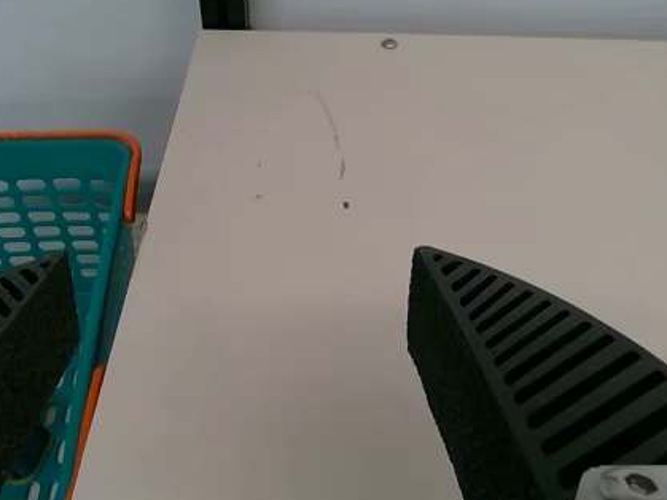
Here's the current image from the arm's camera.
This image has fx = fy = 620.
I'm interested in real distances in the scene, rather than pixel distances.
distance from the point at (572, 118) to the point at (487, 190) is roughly 11.5 centimetres
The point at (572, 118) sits 48.8 centimetres from the camera.
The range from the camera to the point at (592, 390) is 9.1 centimetres.
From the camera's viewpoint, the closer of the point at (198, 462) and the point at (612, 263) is the point at (198, 462).
